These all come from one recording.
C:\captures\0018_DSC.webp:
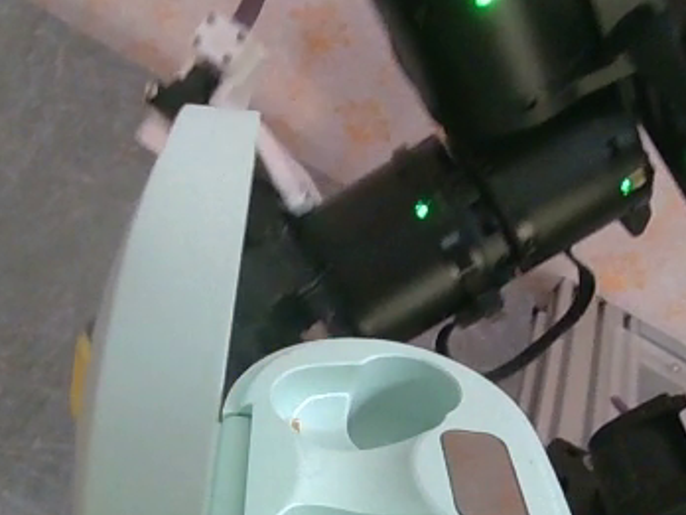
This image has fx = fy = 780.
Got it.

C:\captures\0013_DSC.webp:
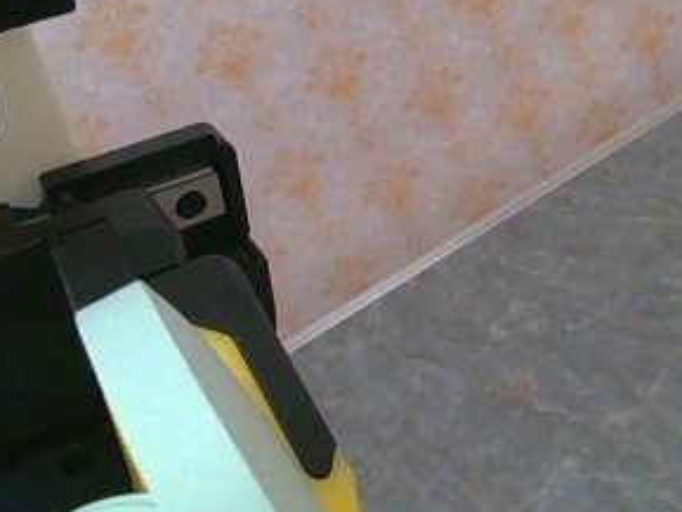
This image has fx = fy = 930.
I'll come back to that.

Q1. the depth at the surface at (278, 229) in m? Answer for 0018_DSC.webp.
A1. Around 0.228 metres

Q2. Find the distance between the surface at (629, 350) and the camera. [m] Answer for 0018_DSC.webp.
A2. Around 0.717 metres

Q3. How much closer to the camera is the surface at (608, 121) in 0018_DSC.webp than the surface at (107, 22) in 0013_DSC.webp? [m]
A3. 0.460 metres

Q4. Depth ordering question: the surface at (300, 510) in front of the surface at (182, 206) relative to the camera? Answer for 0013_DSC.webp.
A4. Yes

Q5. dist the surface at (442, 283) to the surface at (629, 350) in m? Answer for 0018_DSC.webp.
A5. Around 0.538 metres

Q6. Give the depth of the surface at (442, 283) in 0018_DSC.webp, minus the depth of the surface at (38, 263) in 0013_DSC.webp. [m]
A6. 0.093 metres

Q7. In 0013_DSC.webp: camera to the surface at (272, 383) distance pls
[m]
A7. Around 0.134 metres

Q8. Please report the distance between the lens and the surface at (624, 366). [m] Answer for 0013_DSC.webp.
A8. Around 0.607 metres

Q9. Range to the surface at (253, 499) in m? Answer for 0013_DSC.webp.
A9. Around 0.074 metres

